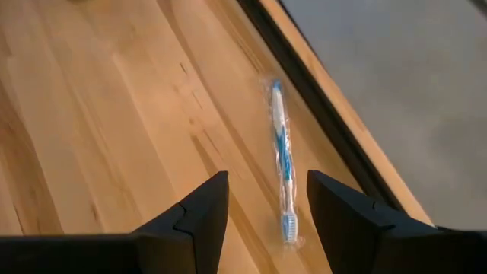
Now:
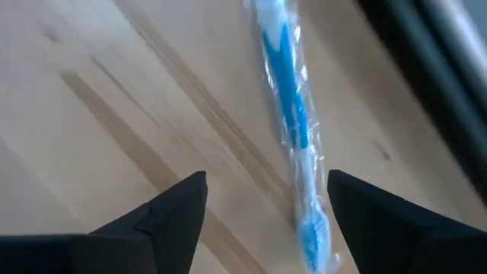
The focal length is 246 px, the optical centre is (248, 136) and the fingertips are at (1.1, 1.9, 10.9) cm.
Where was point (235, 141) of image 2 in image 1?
[255, 171]
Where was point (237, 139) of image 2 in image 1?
[256, 170]
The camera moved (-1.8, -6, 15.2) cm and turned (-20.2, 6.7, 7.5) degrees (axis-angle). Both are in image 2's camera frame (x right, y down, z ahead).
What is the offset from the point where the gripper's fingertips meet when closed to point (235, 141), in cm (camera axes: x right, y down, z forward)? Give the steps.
Match in image 1: (255, 171)
Lens distortion: small
Corrected for the turn = (255, 171) rotated by (20.2, -6.7, -7.5) degrees = (225, 84)
Disparity in y = 84 - 141 = -57 px
Pixels from centre = 84 - 136 = -52 px
Depth = (focal length * move down - pixels from centre * move ahead) / disparity = (246 * (-6) - (-52) * 15.2) / (-57) = (-1476 - (-790.4)) / (-57) = -685.6 / (-57) = 12.0 cm
Right of the camera = (x - centre x) * depth / focal length = (235 - 248) * 12.0 / 246 = -0.6 cm
Down from the camera = (y - centre y) * depth / focal length = (141 - 136) * 12.0 / 246 = 0.2 cm
Offset = (right, down, depth) - fingertips = (-0.6, 0.2, 12.0) - (1.1, 1.9, 10.9) = (-1.7, -1.7, 1.1) cm
Between the fingers? no
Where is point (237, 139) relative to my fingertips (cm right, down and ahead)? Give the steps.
Match in image 1: (256, 170)
Lens distortion: small
Corrected for the turn = (256, 170) rotated by (20.2, -6.7, -7.5) degrees = (226, 83)
Disparity in y = 83 - 139 = -56 px
Pixels from centre = 83 - 136 = -53 px
Depth = (focal length * move down - pixels from centre * move ahead) / disparity = (246 * (-6) - (-53) * 15.2) / (-56) = (-1476 - (-805.6)) / (-56) = -670.4 / (-56) = 12.0 cm
Right of the camera = (x - centre x) * depth / focal length = (237 - 248) * 12.0 / 246 = -0.5 cm
Down from the camera = (y - centre y) * depth / focal length = (139 - 136) * 12.0 / 246 = 0.1 cm
Offset = (right, down, depth) - fingertips = (-0.5, 0.1, 12.0) - (1.1, 1.9, 10.9) = (-1.6, -1.8, 1.1) cm
Between the fingers? no
